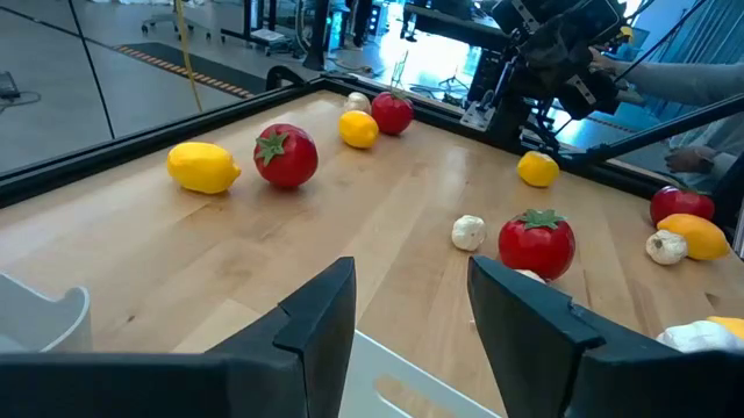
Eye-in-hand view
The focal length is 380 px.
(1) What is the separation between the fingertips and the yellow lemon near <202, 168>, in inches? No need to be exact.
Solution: 12in
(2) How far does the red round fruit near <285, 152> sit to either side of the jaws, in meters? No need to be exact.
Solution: left by 0.10m
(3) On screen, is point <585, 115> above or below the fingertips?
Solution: above
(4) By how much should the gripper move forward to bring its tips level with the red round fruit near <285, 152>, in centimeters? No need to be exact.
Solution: 28cm
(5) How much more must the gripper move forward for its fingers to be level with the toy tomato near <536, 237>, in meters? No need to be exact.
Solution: 0.22m
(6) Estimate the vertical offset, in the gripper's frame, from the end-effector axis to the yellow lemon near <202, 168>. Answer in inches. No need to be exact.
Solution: down by 1in
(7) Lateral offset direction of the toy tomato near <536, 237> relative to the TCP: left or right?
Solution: right
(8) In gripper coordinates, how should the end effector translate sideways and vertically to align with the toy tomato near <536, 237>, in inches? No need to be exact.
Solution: right by 5in / down by 3in
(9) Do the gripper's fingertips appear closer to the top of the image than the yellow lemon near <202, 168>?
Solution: no
